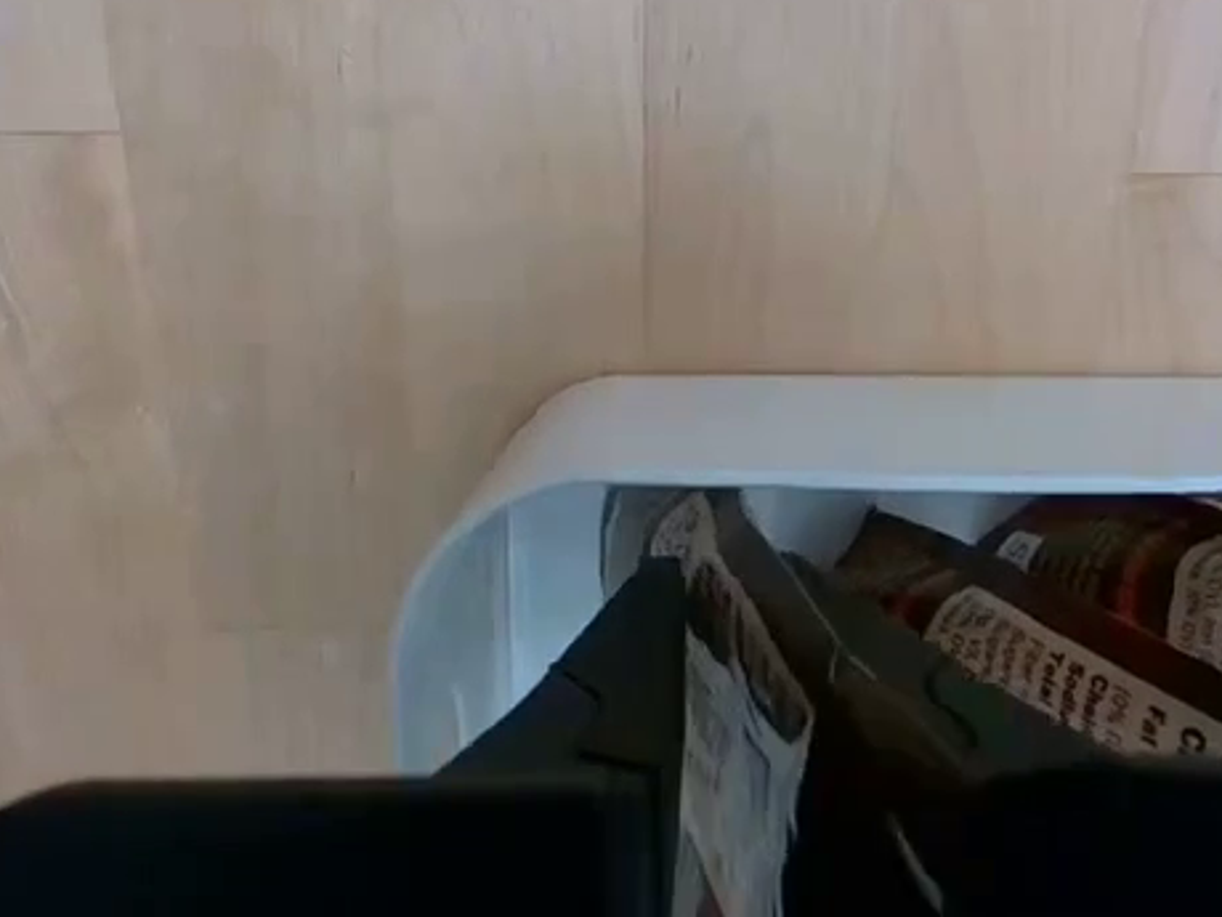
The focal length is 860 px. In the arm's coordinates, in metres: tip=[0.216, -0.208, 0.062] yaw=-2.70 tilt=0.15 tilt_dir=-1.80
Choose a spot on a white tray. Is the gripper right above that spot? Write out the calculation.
White tray: at (766, 415)
Where the gripper would land: (646, 453)
Error right in the picture ≈ 0.015 m
Error up in the picture ≈ 0.015 m
Picture right, in the arm's axes = (cos(yaw), sin(yaw)) = (cos(-2.70), sin(-2.70)) = (-0.904, -0.427)
Picture up, in the arm's axes = (-sin(yaw), cos(yaw)) = (0.427, -0.904)
Move = error right × picture right + error up × picture up = 0.015 × (-0.904, -0.427) + 0.015 × (0.427, -0.904) = (-0.007, -0.020) m
New position = tip + move = (0.216, -0.208) + (-0.007, -0.020) = (0.209, -0.228) m
Length of the move = √((-0.007)² + (-0.020)²) = 0.021 m
Lined up (within 0.02 m)? 0.021 ≥ 0.02, so no
